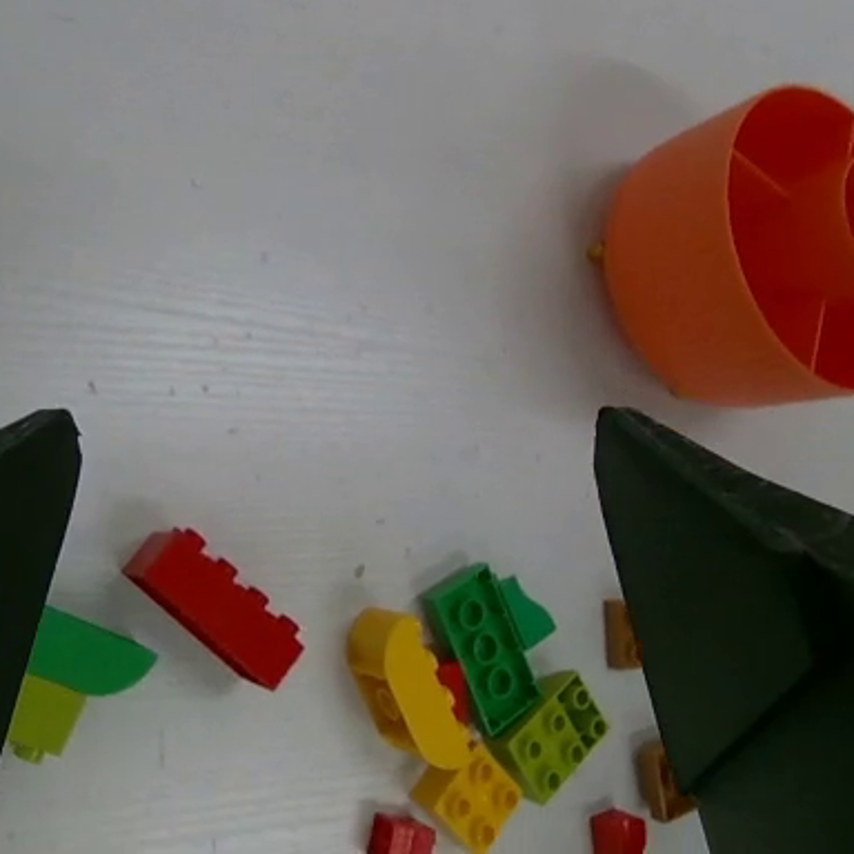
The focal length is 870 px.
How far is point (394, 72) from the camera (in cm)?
41.4
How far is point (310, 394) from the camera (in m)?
0.363
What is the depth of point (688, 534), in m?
0.108
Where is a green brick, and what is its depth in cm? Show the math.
Location: (470, 614)
Endpoints: (450, 576), (518, 716)
Size in pixels = √((518 − 450)² + (716 − 576)²) = 156 px
Physical size ≈ 6.8 cm
Distance from the camera = focal length × physical size ÷ size in pixels = 870 × 6.8 ÷ 156 = 37.9 cm
